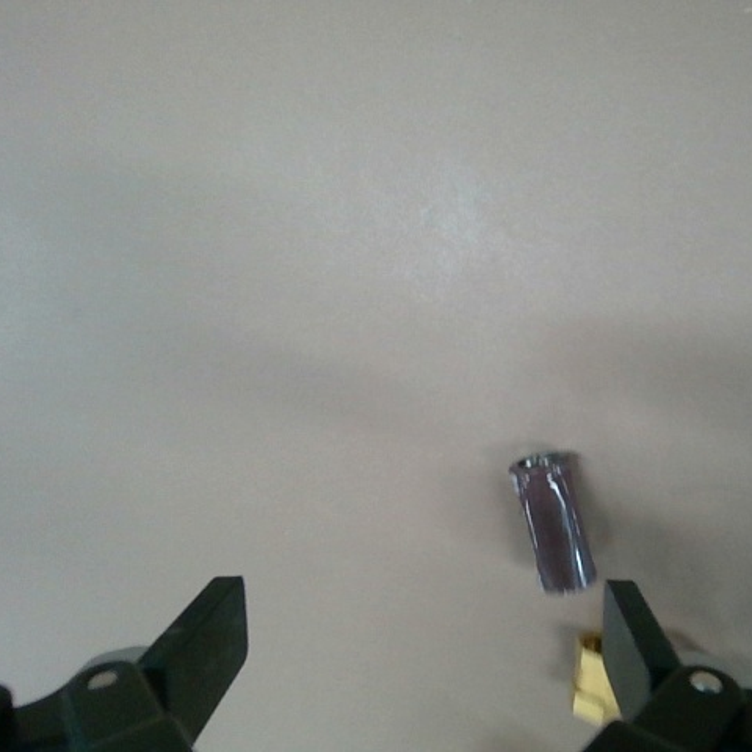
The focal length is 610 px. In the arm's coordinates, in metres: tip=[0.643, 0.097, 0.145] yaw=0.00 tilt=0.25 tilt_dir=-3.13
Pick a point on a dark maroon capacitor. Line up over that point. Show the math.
Dark maroon capacitor: at (542, 477)
Going straight down, the gripper lands at: (513, 479)
Gap right in the picture ≈ 0.018 m
Gap up in the picture ≈ 0.008 m
Picture right, in the arm's axes = (cos(yaw), sin(yaw)) = (cos(0.00), sin(0.00)) = (1.000, 0.000)
Picture up, in the arm's axes = (-sin(yaw), cos(yaw)) = (0.000, 1.000)
Move = gap right * picture right + gap up * picture up = 0.018 * (1.000, 0.000) + 0.008 * (0.000, 1.000) = (0.018, 0.008) m
Goal = tip + move = (0.643, 0.097) + (0.018, 0.008) = (0.661, 0.105) m
Length of the move = sqrt(0.018^2 + 0.008^2) = 0.01970 m
Lined up already (within 0.02 m)? 0.01970 < 0.02, so yes
